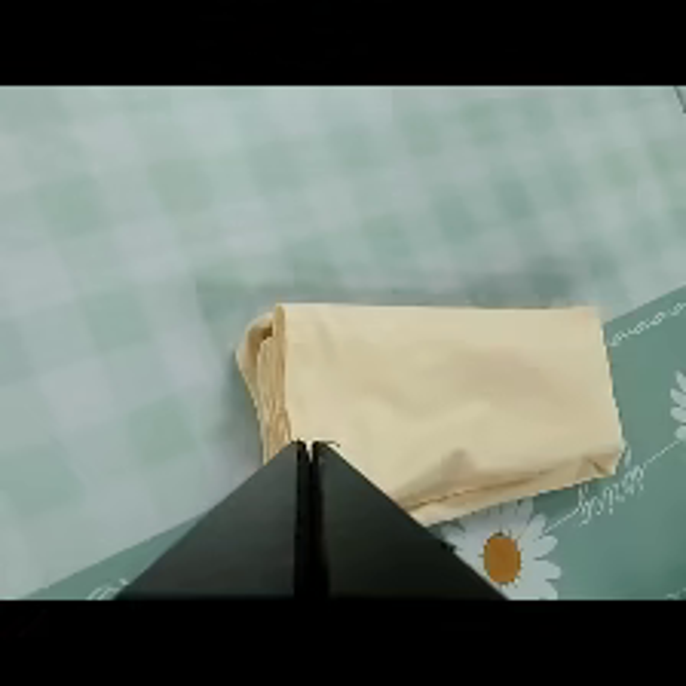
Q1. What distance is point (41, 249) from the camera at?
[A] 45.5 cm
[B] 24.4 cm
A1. A

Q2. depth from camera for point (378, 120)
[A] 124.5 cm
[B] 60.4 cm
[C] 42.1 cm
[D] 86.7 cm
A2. B

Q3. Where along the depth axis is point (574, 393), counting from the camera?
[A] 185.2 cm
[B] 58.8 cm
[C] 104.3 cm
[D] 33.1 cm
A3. B

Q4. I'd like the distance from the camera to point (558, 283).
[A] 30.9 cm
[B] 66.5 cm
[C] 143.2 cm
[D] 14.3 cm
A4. B

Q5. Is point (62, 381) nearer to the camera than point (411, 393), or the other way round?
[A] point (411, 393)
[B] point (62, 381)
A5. B

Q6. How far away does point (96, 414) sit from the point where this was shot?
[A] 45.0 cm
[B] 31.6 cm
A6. A

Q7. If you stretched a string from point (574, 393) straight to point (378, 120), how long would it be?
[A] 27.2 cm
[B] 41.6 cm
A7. A

